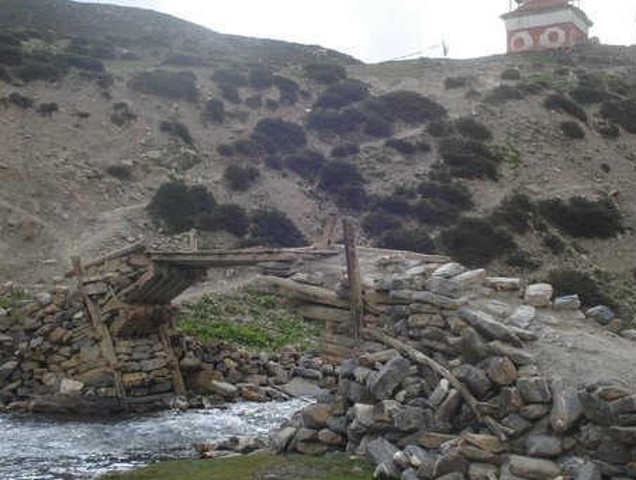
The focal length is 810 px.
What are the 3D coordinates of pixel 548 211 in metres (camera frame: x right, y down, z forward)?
(10.27, -1.26, 35.97)

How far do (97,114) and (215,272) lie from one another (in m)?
13.0

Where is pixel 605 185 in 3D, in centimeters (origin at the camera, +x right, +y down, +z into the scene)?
(1411, -269, 3948)

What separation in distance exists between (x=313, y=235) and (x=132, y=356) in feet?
52.6

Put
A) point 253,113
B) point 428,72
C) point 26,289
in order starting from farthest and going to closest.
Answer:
point 428,72 → point 253,113 → point 26,289

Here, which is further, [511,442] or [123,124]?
[123,124]

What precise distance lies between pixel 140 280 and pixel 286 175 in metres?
21.3

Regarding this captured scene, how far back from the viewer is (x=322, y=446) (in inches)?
421

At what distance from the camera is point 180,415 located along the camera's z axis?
1729 cm

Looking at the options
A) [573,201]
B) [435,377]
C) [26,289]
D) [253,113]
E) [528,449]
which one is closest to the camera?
[528,449]

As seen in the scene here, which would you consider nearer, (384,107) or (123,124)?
(123,124)

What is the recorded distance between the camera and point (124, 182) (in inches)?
1381

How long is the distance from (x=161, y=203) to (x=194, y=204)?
1398mm

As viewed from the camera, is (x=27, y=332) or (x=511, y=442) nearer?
(x=511, y=442)

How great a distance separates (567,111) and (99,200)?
27463 mm

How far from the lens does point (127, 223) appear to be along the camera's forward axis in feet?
104

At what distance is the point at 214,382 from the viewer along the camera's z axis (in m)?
19.7

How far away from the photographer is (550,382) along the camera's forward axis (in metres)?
8.74

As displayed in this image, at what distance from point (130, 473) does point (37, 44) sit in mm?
39769

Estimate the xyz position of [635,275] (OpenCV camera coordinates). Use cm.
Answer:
(1245, 138, 3170)

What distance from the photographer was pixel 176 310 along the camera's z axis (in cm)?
2024

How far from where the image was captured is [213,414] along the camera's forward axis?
1729cm

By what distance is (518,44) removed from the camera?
6428 centimetres
